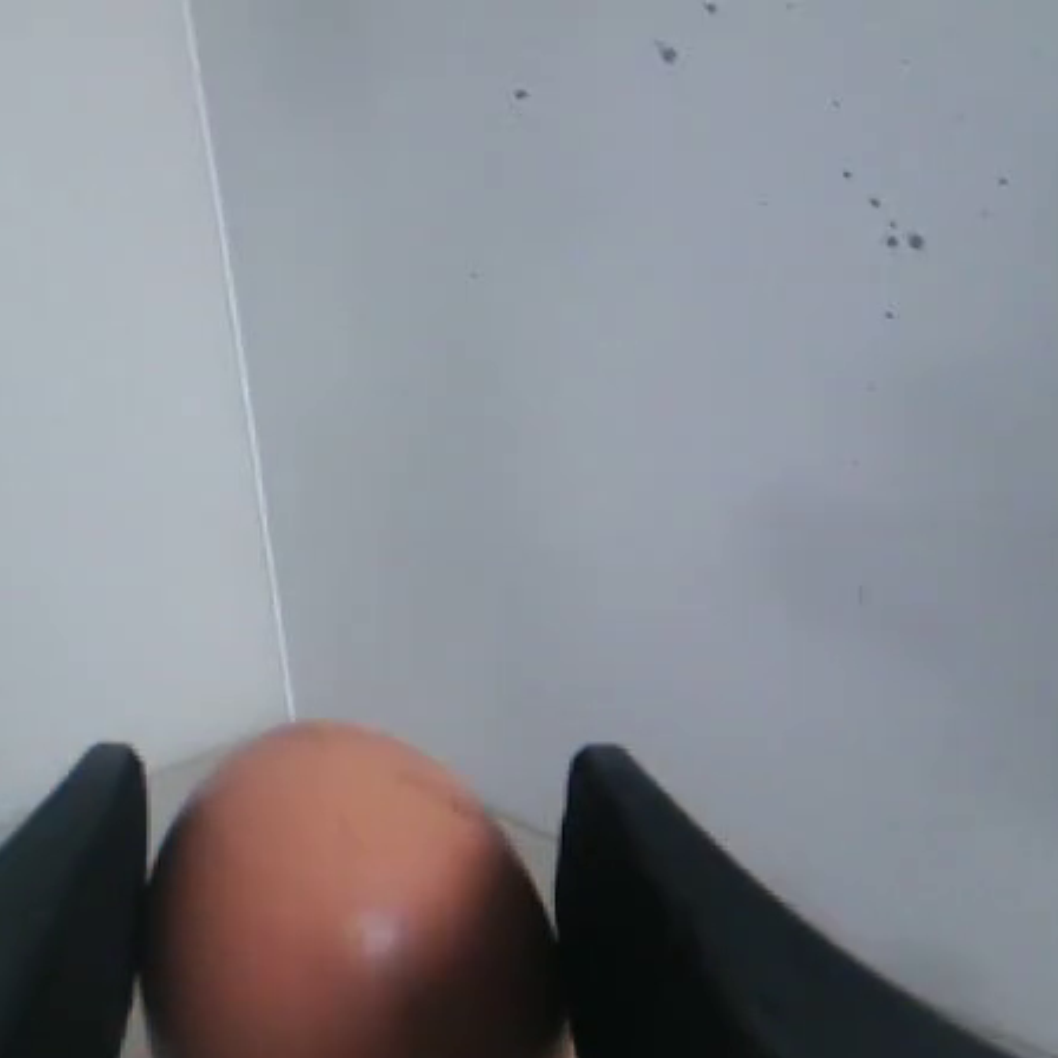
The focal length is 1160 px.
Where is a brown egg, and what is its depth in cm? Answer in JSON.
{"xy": [348, 978], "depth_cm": 9.7}
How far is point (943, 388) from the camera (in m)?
0.433
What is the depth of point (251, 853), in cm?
10.4
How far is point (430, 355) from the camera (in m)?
0.680
